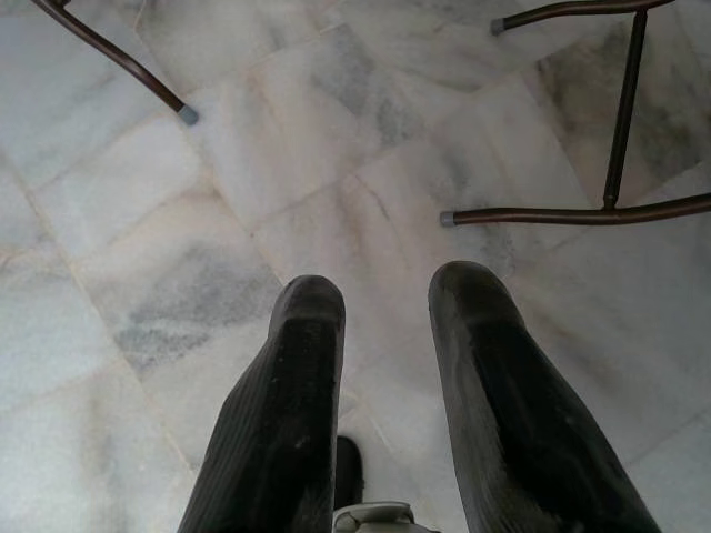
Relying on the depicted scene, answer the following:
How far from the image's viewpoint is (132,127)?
0.742 meters

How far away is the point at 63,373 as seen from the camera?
64.0 cm

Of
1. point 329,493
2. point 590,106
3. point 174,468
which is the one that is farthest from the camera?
point 590,106

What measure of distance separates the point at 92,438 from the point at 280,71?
25.57 inches

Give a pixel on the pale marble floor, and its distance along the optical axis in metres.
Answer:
(167, 222), 0.702 metres

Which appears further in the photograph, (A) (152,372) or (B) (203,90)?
(B) (203,90)

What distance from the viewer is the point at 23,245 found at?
68.1 cm

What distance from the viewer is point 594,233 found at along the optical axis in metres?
0.757

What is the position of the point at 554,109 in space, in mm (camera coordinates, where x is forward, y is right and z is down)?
(827, 359, -294)

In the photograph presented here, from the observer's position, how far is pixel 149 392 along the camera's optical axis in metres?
0.639

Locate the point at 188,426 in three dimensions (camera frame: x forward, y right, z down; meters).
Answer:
(0.631, -0.242, 0.223)

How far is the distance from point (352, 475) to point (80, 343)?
435mm

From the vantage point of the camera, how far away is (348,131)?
766 millimetres

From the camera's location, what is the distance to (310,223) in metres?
0.715

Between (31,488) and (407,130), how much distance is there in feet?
2.519

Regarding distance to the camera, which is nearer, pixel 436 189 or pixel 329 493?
pixel 329 493

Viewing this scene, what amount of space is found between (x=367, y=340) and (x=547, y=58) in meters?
0.643

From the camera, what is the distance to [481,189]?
756 mm
